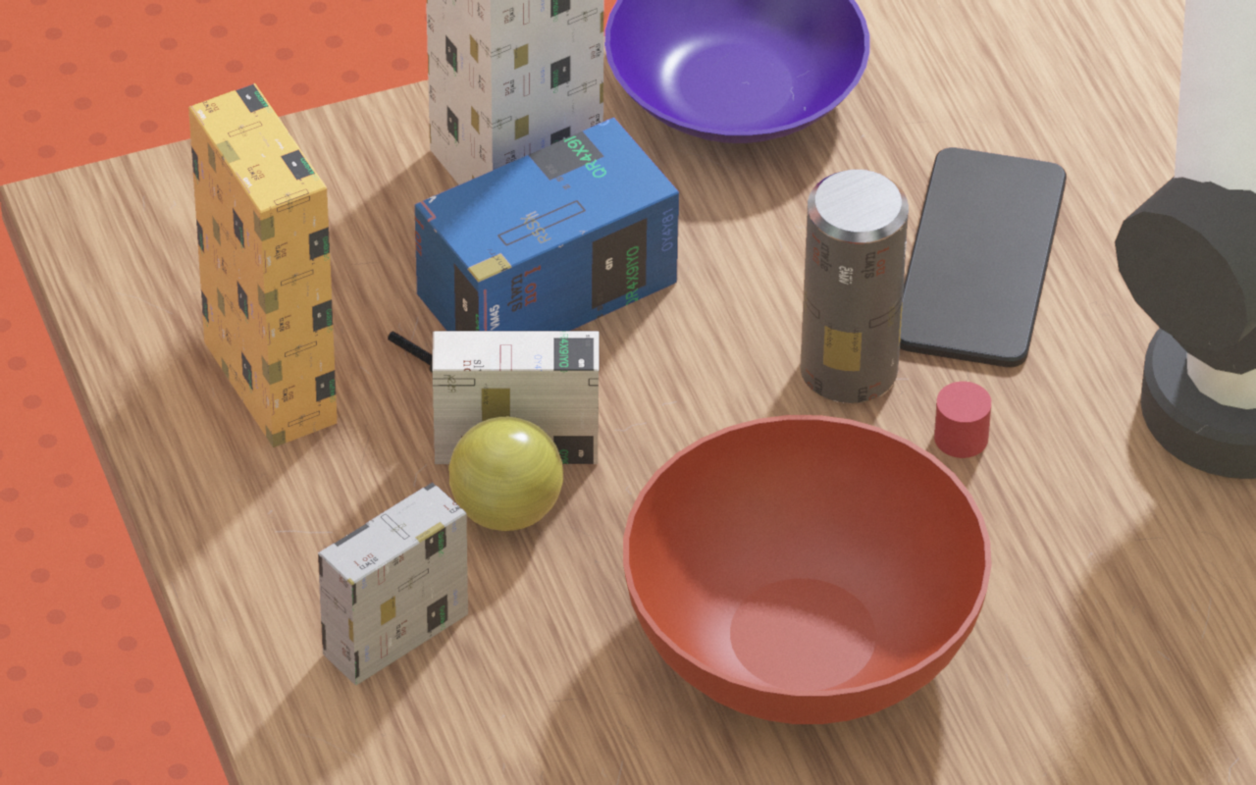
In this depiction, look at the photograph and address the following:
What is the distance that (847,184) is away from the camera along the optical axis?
119.06 inches

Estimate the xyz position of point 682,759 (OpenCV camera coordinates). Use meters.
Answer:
(0.028, 0.187, 2.937)

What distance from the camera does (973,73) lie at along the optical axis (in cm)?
327.1

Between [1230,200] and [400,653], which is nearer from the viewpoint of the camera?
[1230,200]

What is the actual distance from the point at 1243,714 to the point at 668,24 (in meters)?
0.571

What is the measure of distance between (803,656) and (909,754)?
0.080 metres

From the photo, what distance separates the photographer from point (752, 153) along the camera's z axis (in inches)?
127.03

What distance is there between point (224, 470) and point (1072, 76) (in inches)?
21.85

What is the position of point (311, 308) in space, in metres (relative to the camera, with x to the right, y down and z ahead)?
(-0.165, -0.044, 3.012)

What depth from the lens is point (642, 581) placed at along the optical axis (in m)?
2.963

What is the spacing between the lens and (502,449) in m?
2.998

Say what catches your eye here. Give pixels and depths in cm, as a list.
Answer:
- phone (980,256): 316.4 cm

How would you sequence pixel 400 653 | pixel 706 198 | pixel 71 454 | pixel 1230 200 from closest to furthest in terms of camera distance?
pixel 1230 200, pixel 400 653, pixel 706 198, pixel 71 454

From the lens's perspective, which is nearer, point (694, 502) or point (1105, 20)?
point (694, 502)

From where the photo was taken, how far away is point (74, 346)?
3124 mm

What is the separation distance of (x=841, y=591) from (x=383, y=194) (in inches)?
14.97

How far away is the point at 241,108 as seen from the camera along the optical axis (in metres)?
2.990

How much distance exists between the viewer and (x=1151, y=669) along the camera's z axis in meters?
2.979
